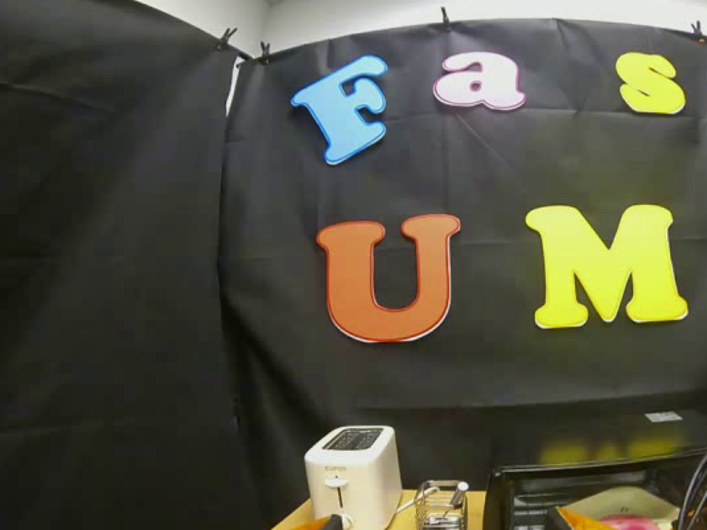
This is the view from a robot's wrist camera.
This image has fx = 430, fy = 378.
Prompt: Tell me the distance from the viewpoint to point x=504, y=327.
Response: 0.775 m.

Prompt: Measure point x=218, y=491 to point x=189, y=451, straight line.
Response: 0.120 m.

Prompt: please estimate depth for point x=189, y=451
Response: 0.730 m.

